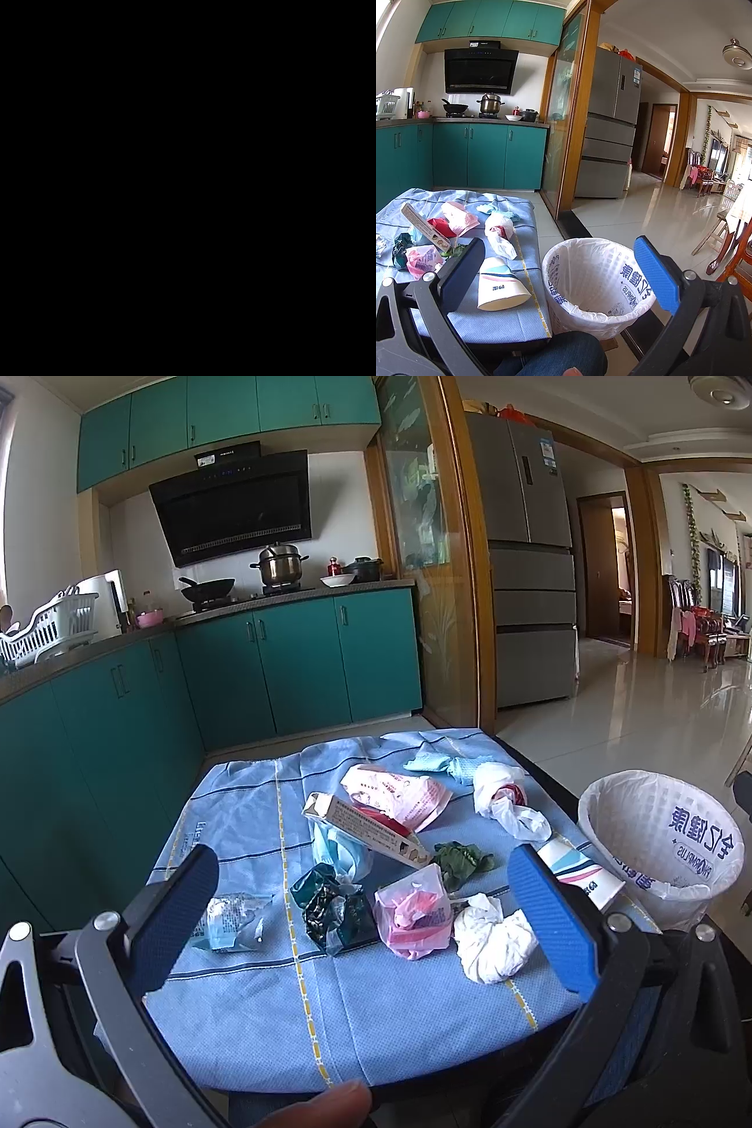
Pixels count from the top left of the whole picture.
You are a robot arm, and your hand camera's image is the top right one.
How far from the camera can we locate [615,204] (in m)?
2.13

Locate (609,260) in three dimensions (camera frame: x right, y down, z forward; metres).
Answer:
(0.136, 0.215, 0.490)

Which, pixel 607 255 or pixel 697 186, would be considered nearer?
pixel 607 255

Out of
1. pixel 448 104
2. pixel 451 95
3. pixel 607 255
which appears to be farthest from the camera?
pixel 451 95

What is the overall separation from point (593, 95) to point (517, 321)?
1.95m

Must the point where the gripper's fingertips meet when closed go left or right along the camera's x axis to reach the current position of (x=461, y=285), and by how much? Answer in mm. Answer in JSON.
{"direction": "left", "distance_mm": 54}

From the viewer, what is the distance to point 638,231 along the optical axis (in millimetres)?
1565

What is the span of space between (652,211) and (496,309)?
7.234 ft

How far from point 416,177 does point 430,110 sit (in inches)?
44.50

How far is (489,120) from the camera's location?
161.3cm

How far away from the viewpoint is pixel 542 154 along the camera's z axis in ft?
6.33

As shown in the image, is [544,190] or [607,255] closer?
[607,255]

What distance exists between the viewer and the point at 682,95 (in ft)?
10.51

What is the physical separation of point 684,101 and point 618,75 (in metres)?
2.84

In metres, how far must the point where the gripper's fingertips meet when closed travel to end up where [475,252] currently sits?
0.06

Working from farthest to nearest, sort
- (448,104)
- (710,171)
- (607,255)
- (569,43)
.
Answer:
1. (710,171)
2. (448,104)
3. (569,43)
4. (607,255)

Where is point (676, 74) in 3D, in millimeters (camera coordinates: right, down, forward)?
(2356, -2341, 2586)

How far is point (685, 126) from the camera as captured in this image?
129.79 inches

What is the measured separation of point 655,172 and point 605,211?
12.030 feet

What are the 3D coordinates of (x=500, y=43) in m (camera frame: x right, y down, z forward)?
(-0.750, -1.718, 1.502)

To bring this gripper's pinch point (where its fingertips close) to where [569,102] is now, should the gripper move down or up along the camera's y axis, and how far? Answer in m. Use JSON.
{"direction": "up", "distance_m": 0.754}

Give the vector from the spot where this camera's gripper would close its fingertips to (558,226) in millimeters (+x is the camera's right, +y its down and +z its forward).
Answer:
(-50, 280, 1332)

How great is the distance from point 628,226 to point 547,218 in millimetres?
789

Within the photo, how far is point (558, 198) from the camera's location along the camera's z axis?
1.51m

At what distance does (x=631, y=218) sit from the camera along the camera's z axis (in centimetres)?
182.1

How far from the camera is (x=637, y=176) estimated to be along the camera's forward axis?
400.1 centimetres

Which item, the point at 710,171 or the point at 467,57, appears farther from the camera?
the point at 710,171
